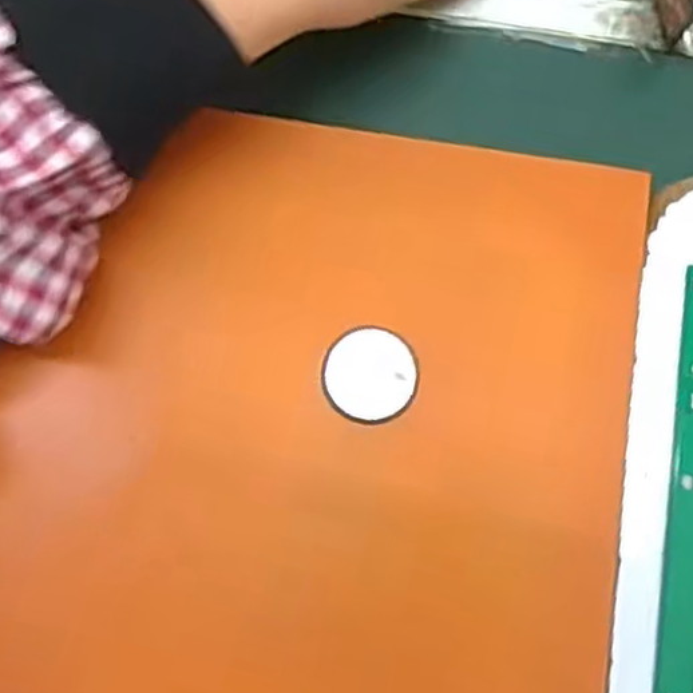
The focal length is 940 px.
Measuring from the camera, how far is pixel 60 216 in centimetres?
26.5

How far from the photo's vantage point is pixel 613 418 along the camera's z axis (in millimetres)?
299

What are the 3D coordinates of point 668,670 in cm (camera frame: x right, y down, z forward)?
(9.4, 9.3, 28.9)

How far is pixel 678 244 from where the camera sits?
0.303 meters

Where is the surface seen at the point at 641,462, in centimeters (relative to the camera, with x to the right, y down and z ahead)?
(9.1, 3.4, 29.6)

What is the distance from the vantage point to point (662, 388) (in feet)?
0.980

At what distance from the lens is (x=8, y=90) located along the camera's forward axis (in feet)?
0.769

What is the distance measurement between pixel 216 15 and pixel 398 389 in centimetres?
12.5

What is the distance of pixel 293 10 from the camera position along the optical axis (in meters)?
0.260

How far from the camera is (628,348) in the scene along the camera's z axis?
300 millimetres

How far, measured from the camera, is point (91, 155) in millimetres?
239

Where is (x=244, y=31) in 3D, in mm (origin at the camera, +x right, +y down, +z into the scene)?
(-29, -89, 255)

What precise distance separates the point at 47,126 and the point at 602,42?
20.1 centimetres

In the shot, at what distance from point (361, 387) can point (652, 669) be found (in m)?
0.118

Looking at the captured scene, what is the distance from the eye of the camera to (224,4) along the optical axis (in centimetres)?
24.8

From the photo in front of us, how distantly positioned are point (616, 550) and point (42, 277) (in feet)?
0.613

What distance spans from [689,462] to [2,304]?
0.207 m

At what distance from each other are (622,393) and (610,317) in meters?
0.024
